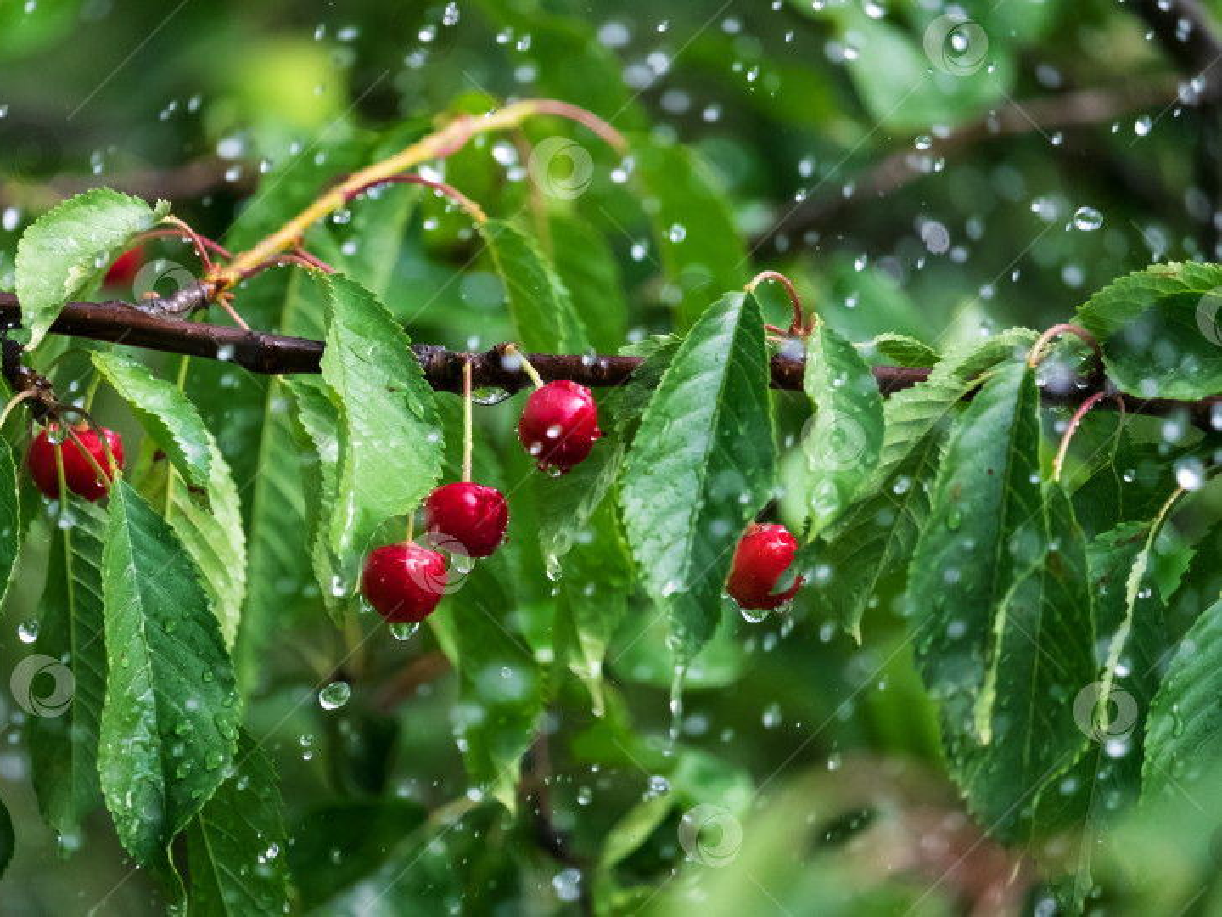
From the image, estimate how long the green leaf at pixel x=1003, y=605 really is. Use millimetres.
Around 103 millimetres, longest side.
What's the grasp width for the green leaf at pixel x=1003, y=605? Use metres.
I'd estimate 0.039 metres.
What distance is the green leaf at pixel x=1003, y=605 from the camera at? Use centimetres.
Maybe 45.3 centimetres.
